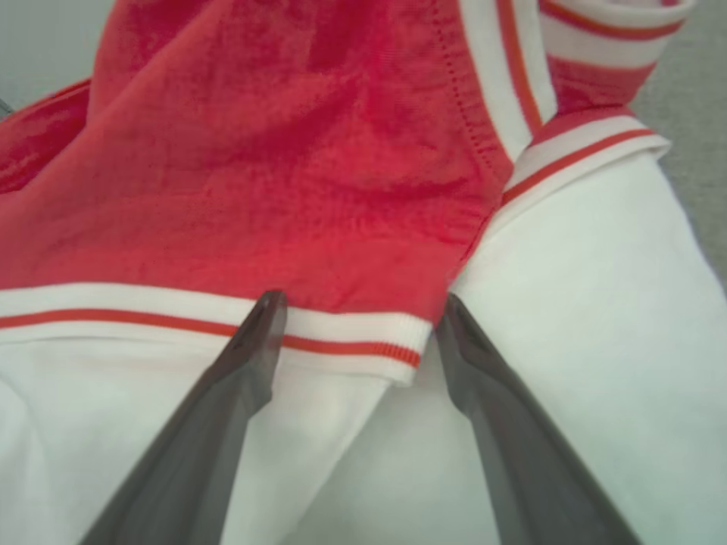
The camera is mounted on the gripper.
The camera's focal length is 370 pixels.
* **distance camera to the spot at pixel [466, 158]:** 4.1 inches
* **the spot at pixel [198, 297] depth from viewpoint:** 4.2 inches
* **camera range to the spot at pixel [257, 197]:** 4.3 inches
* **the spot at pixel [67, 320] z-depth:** 4.1 inches
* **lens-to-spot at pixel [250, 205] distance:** 4.3 inches
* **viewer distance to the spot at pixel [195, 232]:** 4.3 inches
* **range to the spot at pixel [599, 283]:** 3.9 inches
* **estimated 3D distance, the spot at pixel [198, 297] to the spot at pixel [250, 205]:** 1.2 inches
